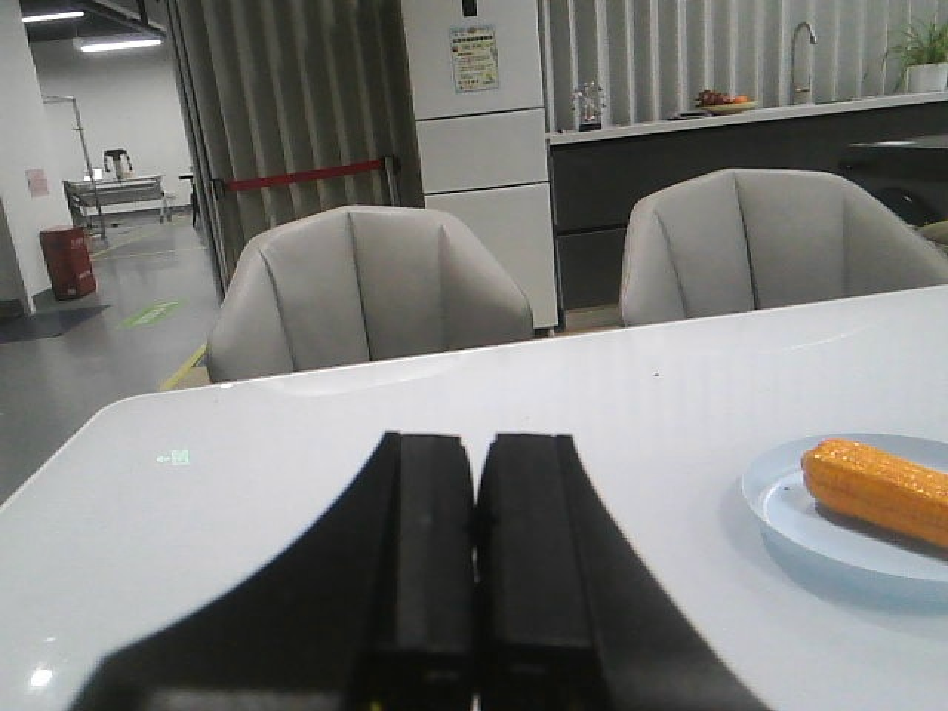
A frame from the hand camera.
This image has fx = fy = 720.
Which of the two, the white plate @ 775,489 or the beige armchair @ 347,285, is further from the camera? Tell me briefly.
The beige armchair is farther.
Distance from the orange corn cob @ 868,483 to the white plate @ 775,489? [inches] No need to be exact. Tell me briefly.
Roughly 3 in.
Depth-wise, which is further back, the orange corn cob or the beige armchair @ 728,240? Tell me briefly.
The beige armchair.
